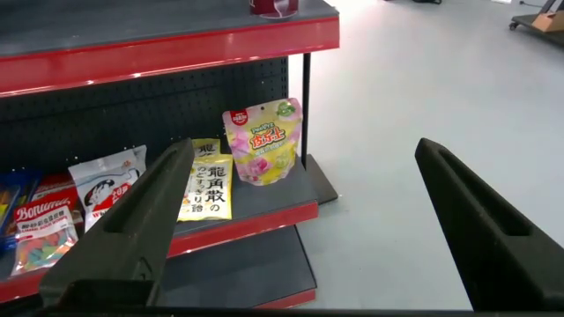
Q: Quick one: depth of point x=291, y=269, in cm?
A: Approximately 101.3 centimeters.
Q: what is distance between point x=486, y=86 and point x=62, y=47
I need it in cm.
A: Close to 236.2 centimeters.
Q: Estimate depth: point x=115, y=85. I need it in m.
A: About 0.686 meters.
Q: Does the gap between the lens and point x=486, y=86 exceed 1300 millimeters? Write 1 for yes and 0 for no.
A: 1
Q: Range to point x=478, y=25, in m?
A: Its depth is about 2.578 meters.
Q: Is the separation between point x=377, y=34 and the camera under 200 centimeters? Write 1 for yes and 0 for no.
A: 0
